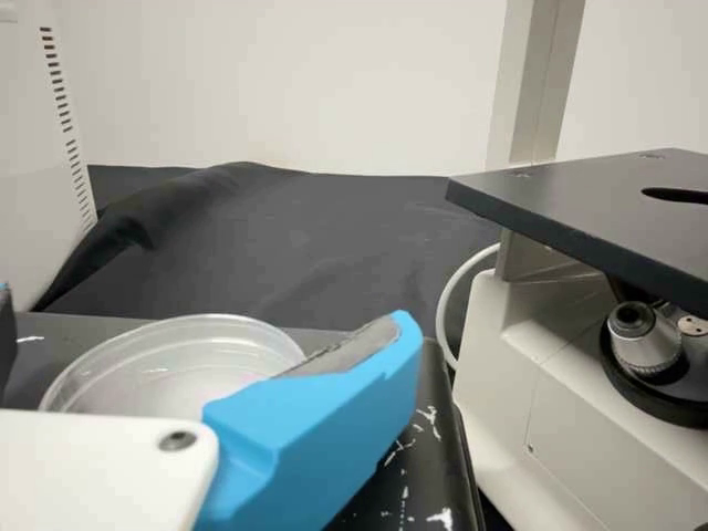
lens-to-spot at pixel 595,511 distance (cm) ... 23.2
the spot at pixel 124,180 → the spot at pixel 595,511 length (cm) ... 90.1
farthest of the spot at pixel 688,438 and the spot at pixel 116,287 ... spot at pixel 116,287
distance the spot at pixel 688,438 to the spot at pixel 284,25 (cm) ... 88.4
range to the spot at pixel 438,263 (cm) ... 57.0
